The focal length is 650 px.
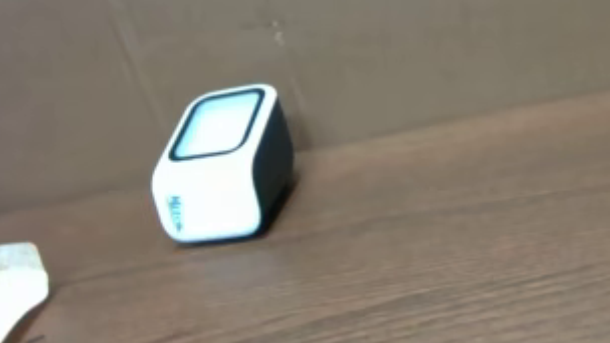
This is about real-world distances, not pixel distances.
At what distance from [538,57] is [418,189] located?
0.593ft

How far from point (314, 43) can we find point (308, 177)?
12.7 centimetres

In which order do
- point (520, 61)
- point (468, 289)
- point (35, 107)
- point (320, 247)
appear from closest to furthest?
1. point (468, 289)
2. point (320, 247)
3. point (520, 61)
4. point (35, 107)

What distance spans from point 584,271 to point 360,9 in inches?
12.95

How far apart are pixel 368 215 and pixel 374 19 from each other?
0.639ft

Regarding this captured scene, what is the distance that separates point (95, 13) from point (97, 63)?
1.97 inches

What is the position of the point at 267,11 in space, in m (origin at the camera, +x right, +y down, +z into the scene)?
(-0.031, -0.148, 0.614)

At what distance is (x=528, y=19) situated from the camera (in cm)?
56.0

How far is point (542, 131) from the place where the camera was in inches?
21.10

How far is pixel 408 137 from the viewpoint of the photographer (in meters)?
0.616

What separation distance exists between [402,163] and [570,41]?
0.191m

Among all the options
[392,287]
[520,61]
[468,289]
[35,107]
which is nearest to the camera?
[468,289]

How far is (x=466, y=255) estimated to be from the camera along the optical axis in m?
0.420

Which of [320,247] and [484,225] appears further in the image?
[320,247]

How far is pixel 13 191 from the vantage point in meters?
0.777

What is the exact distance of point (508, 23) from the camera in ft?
1.855

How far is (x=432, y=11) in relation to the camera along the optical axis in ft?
1.895

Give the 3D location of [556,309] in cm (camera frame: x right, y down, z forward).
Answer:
(14.1, 7.8, 34.7)

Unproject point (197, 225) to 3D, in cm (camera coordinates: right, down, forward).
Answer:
(-8.1, 4.3, 54.0)

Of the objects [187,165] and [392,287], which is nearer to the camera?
[392,287]

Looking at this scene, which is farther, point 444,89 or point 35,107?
point 35,107

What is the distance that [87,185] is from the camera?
751 mm

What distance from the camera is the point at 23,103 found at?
0.721 metres
